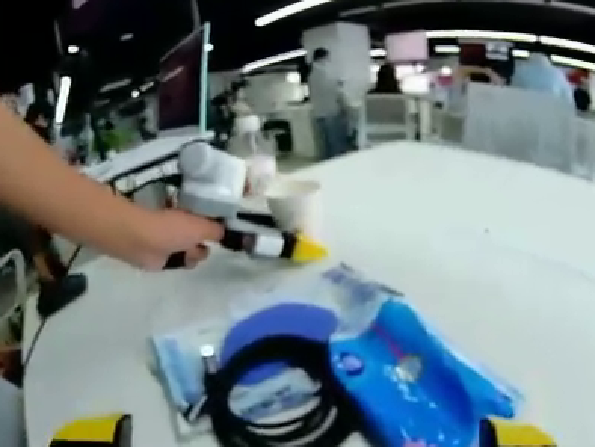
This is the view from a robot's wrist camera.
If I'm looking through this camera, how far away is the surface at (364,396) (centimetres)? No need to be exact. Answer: 18 cm.
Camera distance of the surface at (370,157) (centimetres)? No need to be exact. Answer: 89 cm.
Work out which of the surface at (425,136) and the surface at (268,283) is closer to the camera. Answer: The surface at (268,283).
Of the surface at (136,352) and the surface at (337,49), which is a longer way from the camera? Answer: The surface at (337,49).
